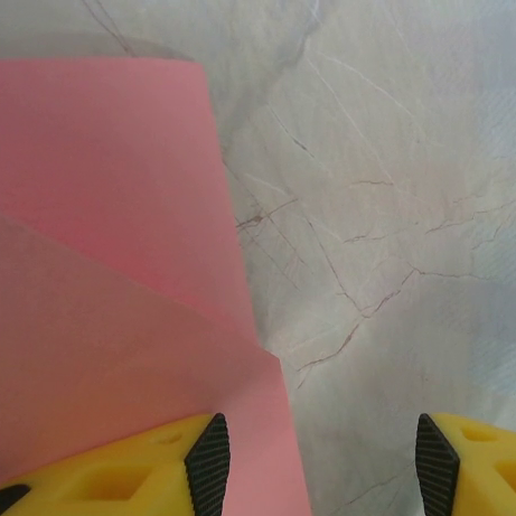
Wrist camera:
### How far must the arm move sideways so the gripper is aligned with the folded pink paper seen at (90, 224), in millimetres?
39 to the left

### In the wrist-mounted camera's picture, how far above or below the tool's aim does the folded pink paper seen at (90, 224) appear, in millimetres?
47 up

